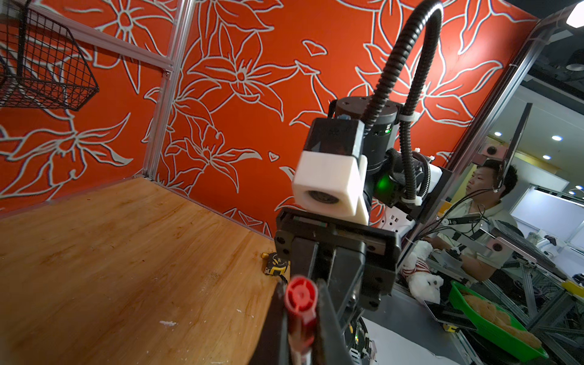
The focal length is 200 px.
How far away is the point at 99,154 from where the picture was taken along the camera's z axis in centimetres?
61.1

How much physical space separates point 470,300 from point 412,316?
603 mm

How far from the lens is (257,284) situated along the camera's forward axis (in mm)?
550

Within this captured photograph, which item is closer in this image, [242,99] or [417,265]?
[242,99]

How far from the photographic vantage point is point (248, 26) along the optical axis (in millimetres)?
676

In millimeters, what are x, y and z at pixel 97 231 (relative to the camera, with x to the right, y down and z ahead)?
(-481, 125, 493)

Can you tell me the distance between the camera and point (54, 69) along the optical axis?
0.43 metres

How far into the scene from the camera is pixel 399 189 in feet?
0.78

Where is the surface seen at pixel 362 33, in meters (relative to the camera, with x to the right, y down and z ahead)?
(0.204, -0.417, 0.643)

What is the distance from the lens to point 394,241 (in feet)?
0.51

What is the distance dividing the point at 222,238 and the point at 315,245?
57.3cm

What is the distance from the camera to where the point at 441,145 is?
69.5cm

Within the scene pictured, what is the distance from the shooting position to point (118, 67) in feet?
1.84

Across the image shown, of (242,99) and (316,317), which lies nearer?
(316,317)

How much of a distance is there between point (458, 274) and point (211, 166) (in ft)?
4.65

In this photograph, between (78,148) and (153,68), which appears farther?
(153,68)

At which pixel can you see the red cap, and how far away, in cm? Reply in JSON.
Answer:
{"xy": [300, 295], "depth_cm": 7.4}

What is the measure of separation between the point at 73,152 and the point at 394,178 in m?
0.77
